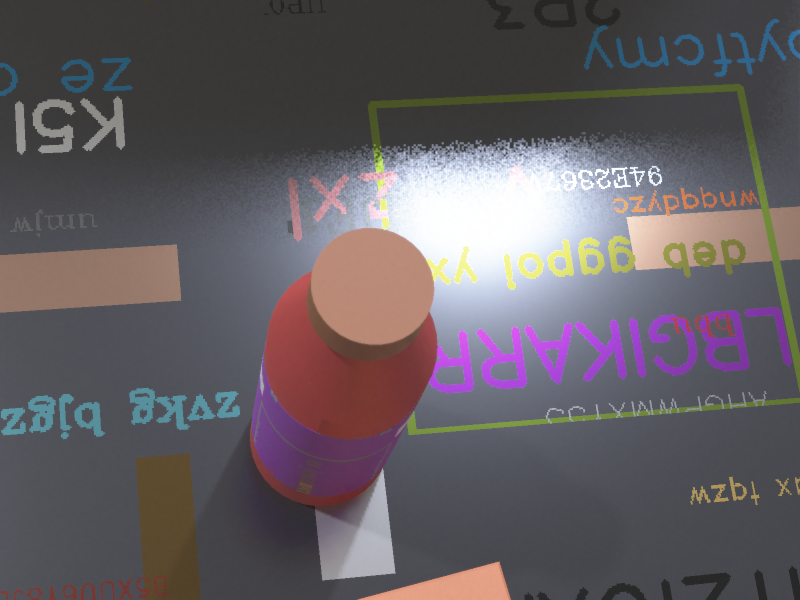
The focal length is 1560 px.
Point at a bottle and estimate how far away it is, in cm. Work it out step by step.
Position in the image: (344, 367)
Endpoints: (269, 327), (416, 404)
Size in the image = √((416 - 269)² + (404 - 327)²) = 166 px
Physical size ≈ 4.4 cm
Distance from the camera = focal length · physical size / size in the image = 1560 · 4.4 / 166 = 41.3 cm
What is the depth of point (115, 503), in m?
0.50
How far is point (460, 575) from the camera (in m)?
0.45
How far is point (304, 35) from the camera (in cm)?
56.1
